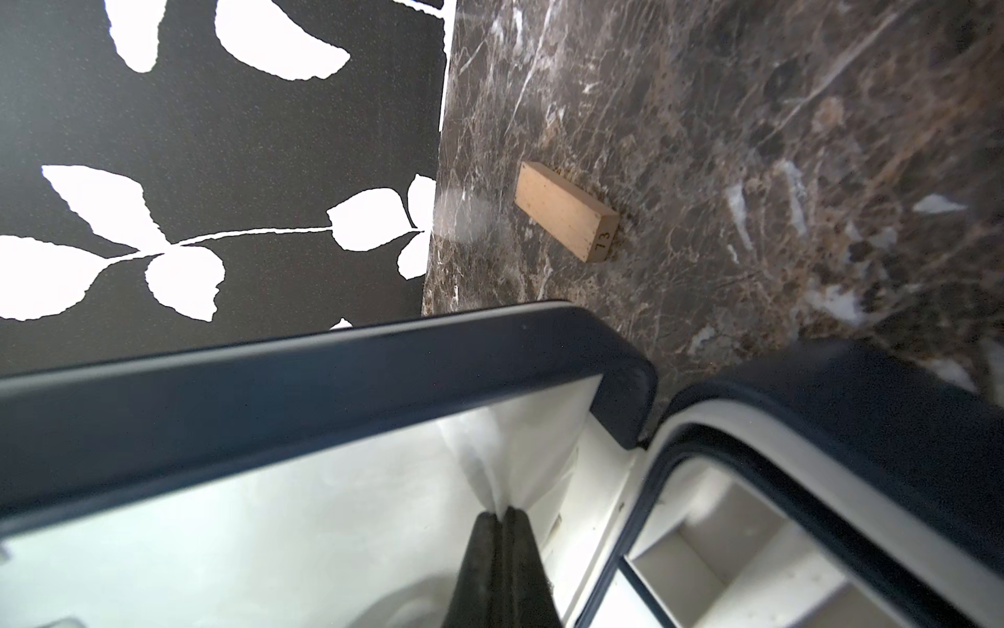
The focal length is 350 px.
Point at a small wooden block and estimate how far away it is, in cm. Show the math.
Position in the image: (577, 219)
Endpoints: (549, 232), (578, 189)
Size in the image = sqrt((578 - 549)^2 + (232 - 189)^2) = 52 px
True size: about 2.7 cm
Distance = focal length * true size / size in the image = 350 * 2.7 / 52 = 18.2 cm
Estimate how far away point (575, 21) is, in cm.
18.0
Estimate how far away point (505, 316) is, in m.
0.09
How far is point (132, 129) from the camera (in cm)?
26.1
